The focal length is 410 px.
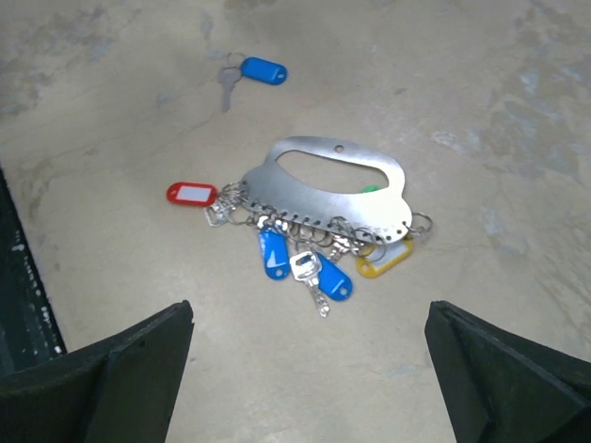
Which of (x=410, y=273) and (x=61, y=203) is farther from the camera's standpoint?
(x=61, y=203)

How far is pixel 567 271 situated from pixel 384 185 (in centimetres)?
15.3

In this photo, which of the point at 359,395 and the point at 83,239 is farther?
the point at 83,239

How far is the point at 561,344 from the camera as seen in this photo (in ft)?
0.91

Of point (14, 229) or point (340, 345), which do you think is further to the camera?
point (14, 229)

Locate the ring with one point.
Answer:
(322, 238)

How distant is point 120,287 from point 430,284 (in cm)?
26.4

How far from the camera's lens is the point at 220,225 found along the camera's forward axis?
1.189ft

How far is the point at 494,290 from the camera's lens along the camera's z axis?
0.979 feet

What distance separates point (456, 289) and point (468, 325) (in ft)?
0.69

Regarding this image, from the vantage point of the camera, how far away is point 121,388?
9.4 cm

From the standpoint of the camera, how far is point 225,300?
34.2cm

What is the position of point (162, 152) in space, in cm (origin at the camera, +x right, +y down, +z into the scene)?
(-12.7, -6.6, 39.8)

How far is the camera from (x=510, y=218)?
31.1cm

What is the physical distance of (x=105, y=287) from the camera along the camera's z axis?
1.212 ft

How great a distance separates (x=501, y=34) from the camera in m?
0.36

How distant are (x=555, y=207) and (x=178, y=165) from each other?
326mm

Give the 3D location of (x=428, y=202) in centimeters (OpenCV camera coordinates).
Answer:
(10.9, -1.5, 32.8)
